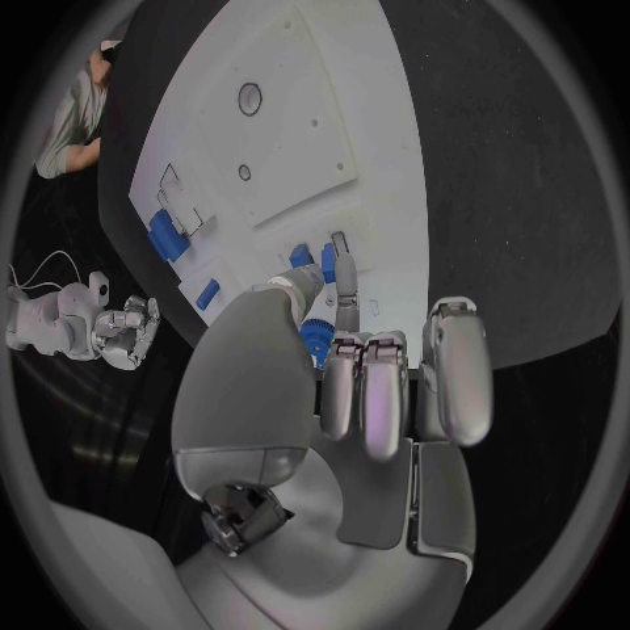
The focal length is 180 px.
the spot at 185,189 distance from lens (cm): 13.5
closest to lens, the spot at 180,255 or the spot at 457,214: spot at 457,214
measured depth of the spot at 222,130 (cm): 10.5
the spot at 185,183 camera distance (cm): 13.3
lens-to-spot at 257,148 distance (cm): 11.2
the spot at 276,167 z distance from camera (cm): 11.8
